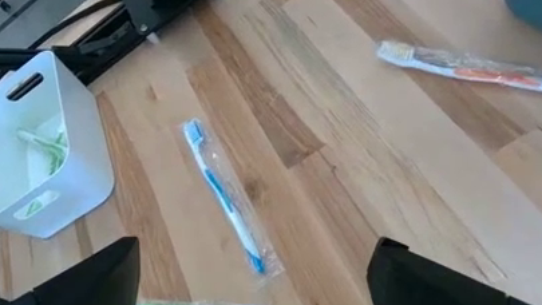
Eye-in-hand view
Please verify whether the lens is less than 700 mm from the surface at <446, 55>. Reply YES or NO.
YES
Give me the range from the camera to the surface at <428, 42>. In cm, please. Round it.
about 41 cm
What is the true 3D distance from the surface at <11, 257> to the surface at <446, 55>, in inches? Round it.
about 20 in
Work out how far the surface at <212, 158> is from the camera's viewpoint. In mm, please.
about 438 mm
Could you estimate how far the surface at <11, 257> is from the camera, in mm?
about 480 mm
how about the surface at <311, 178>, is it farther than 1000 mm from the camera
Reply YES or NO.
NO
